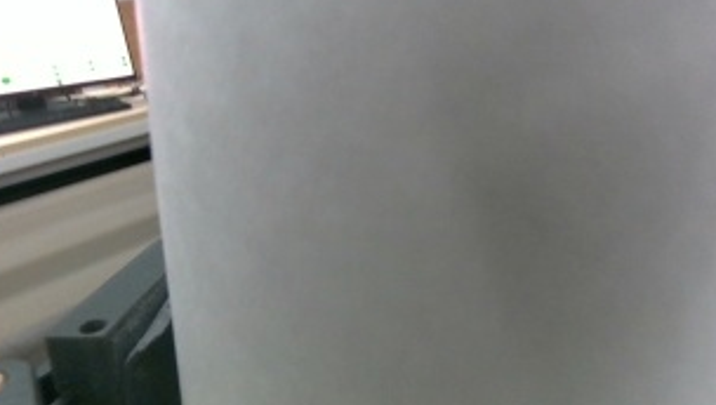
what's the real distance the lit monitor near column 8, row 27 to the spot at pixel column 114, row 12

~0.3 meters.

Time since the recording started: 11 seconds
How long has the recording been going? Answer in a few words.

11 seconds

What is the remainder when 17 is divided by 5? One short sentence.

The remainder is 2.

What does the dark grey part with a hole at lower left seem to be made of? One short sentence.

It seems to be made of hard plastic or metal.

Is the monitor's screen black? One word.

No

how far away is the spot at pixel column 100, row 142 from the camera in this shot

~1.2 meters.

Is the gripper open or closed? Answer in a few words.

Can't tell from this view

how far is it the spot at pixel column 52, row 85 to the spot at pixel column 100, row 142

~0.5 meters.

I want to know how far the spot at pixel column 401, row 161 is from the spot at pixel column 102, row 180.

~1.7 meters.

